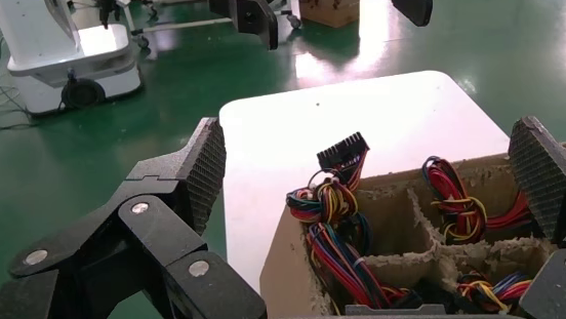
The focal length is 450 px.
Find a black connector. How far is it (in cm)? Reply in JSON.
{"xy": [336, 157], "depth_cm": 44.0}
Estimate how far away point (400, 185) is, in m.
0.441
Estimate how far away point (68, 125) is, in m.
2.202
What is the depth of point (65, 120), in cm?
223.6
